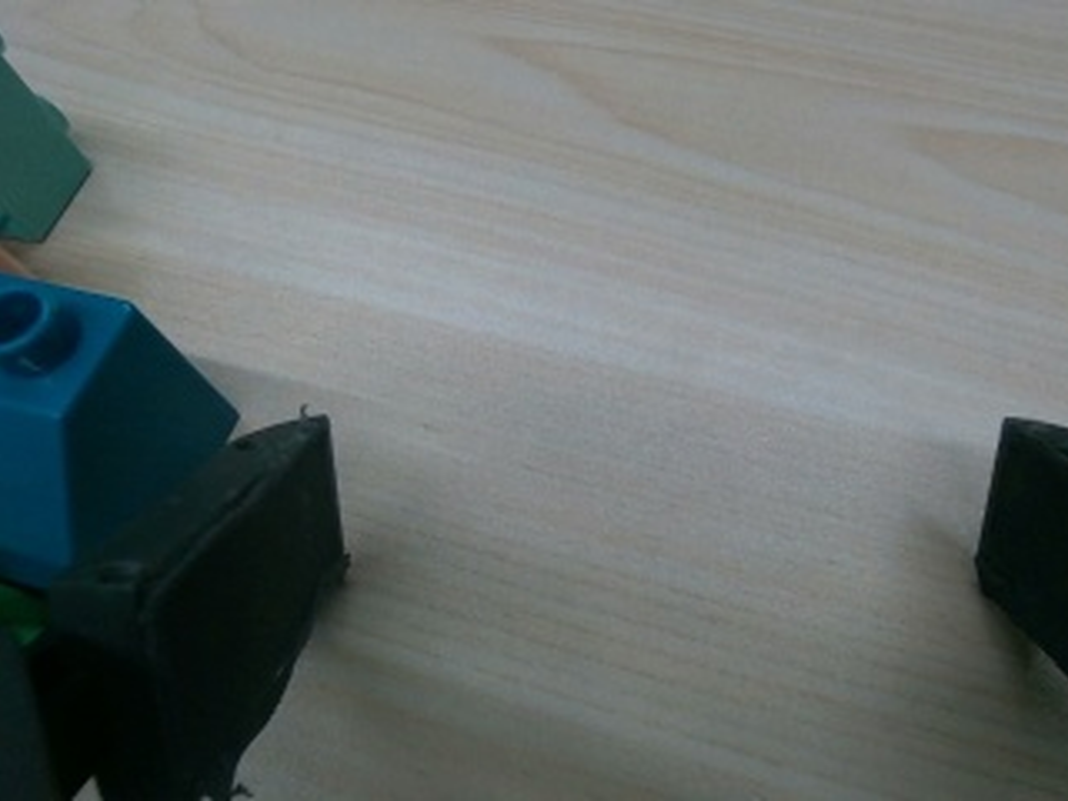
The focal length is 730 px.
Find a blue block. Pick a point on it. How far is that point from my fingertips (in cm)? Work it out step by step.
Where the fingertips would meet: pixel (653, 442), depth ≈ 11.2 cm
Blue block: pixel (58, 415), depth ≈ 7.7 cm
Ahead = object depth − fingertip depth = 7.7 − 11.2 = -3.5 cm
Right of the fingertips ≈ -6.7 cm
Down from the fingertips ≈ -0.5 cm
Straight-line distance = √(ahead² + right² + down²) = √((-3.5)² + (-6.7)² + (-0.5)²) = 7.6 cm
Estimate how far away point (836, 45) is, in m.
0.15
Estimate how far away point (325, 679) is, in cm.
9.4
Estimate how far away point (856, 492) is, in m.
0.10
